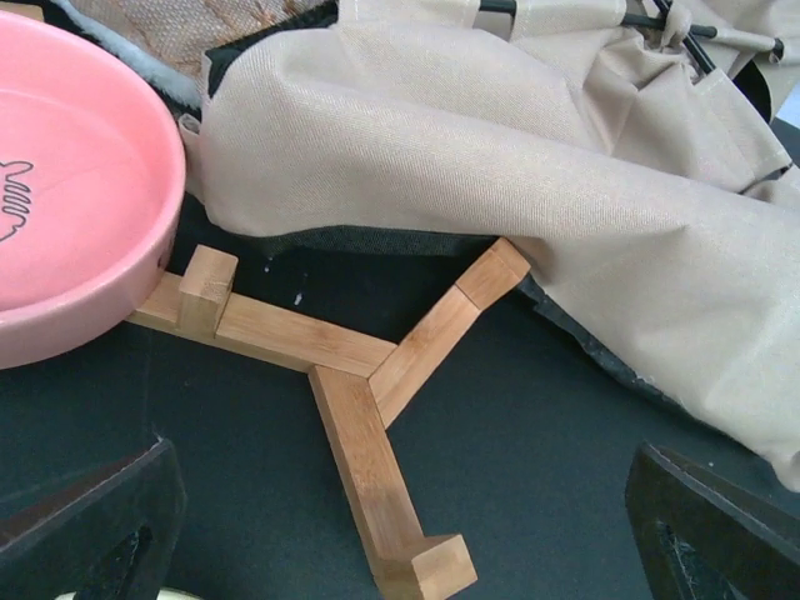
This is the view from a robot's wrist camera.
Q: in the gripper's frame, how should the end effector translate to align with the pink bowl located at (93, 169)? [centimetres]
Left 12.3 centimetres, then up 3.6 centimetres.

In this wrist-cam shot, is the wooden stand located at (365, 378) on the left or the right side of the fingers?
Left.

Along the tool's pointing axis, how far past the tip is the pink bowl located at (93, 169)? [centimetres]
12.1 centimetres.

how far away is the wooden stand located at (365, 378) from the camera in this shot
[centimetres]
21.1 centimetres.

